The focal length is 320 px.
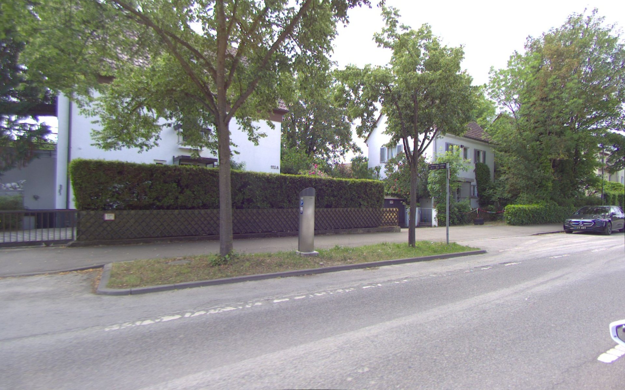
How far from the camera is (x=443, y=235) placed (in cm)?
1394

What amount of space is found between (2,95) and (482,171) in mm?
32924

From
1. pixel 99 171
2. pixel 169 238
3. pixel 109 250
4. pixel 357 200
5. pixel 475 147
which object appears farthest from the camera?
pixel 475 147

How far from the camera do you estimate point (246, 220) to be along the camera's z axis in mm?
11418

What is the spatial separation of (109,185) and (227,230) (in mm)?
5513

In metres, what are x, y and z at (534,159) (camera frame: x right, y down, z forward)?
(15.89, -2.64, 23.26)

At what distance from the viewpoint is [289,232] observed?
12.2 meters

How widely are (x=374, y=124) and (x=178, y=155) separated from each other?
8688mm

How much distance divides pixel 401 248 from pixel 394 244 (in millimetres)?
748

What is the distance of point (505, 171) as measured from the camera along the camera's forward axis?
26147 mm

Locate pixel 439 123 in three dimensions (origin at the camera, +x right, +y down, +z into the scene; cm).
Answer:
(395, -226, 1018)

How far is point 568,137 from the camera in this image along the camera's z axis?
24963 mm

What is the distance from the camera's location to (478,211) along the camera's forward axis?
23928 mm

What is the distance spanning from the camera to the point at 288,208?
12.2 metres

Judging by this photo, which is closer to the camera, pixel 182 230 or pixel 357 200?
pixel 182 230

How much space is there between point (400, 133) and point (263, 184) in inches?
199

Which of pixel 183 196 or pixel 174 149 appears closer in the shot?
pixel 183 196

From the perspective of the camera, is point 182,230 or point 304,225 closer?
point 304,225

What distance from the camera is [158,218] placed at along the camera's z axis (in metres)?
9.90

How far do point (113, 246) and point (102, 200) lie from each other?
1478 millimetres

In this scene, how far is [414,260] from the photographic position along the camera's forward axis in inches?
325

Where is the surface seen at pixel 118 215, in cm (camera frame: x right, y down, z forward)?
(-576, 52, 939)

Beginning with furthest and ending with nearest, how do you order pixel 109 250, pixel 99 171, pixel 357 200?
pixel 357 200 → pixel 99 171 → pixel 109 250
